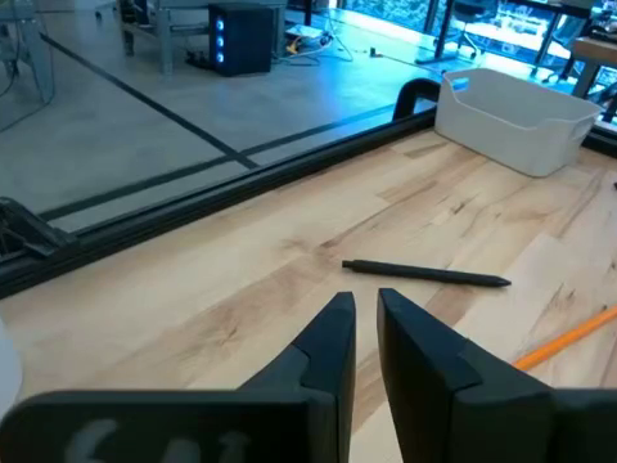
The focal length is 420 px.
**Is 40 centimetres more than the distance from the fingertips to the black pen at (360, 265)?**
Yes

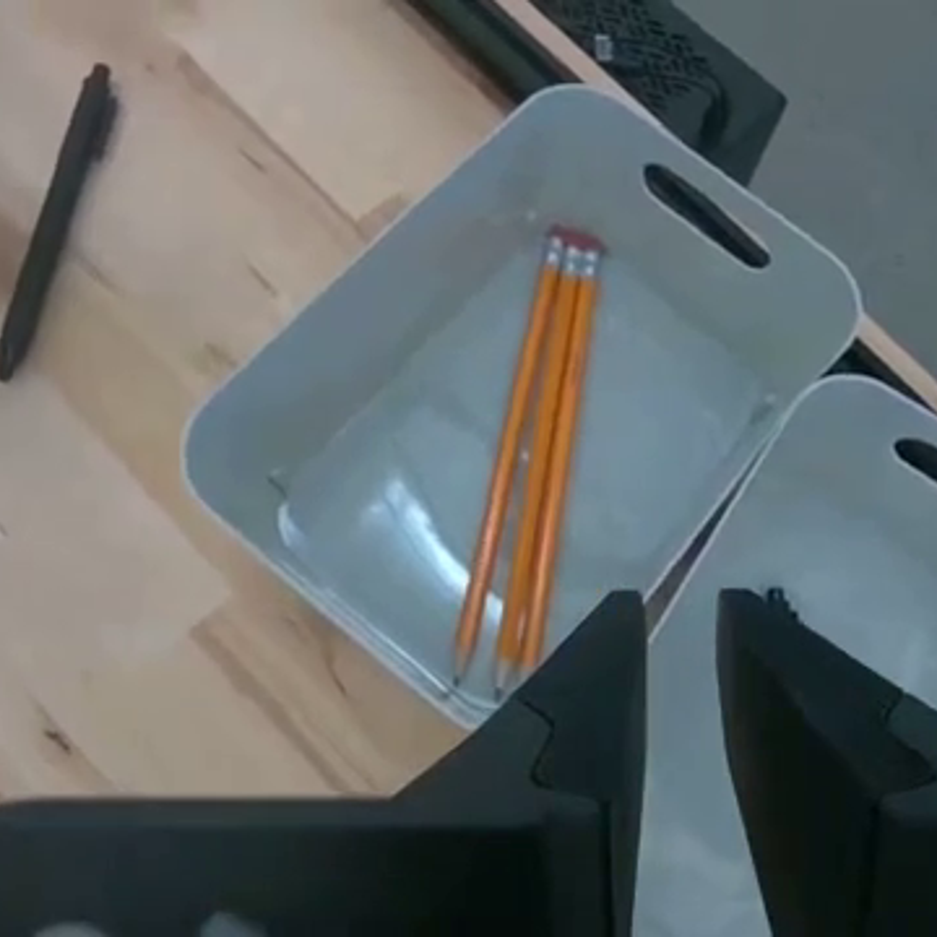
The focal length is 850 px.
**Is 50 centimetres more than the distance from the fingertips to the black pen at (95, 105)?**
Yes

